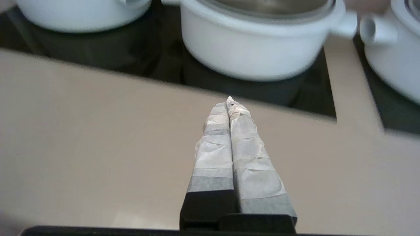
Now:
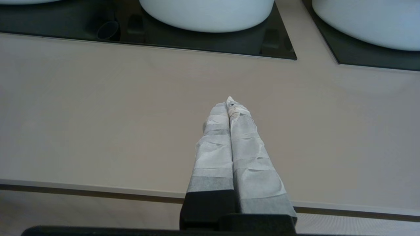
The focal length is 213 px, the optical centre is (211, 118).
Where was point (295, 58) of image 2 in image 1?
[334, 115]
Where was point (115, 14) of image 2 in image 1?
[159, 47]
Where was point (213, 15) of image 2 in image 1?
[252, 63]
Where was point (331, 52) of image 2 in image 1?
[377, 114]
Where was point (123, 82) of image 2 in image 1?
[157, 128]
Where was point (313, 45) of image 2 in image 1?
[357, 102]
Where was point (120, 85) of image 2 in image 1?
[153, 131]
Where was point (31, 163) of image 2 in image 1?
[68, 208]
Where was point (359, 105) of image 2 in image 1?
[402, 189]
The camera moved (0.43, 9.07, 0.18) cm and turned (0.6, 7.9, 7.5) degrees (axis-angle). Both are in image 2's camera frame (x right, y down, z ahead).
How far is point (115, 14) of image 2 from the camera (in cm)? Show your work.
In image 1: (159, 47)
Lens distortion: small
Without the rotation = (159, 47) rotated by (-0.6, -7.9, -7.5) degrees = (118, 56)
Disparity in y = 56 - 14 = 42 px
Pixels from centre = 56 - 118 = -62 px
Depth = (focal length * move down - pixels from centre * move ahead) / disparity = (213 * 9.07 - (-62) * 0.18) / 42 = (1931.91 - (-11.16)) / 42 = 1943.07 / 42 = 46.3 cm
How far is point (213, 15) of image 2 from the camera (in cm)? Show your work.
In image 1: (252, 63)
Lens distortion: small
Without the rotation = (252, 63) rotated by (-0.6, -7.9, -7.5) degrees = (215, 63)
Disparity in y = 63 - 15 = 48 px
Pixels from centre = 63 - 118 = -55 px
Depth = (focal length * move down - pixels from centre * move ahead) / disparity = (213 * 9.07 - (-55) * 0.18) / 48 = (1931.91 - (-9.9)) / 48 = 1941.81 / 48 = 40.5 cm
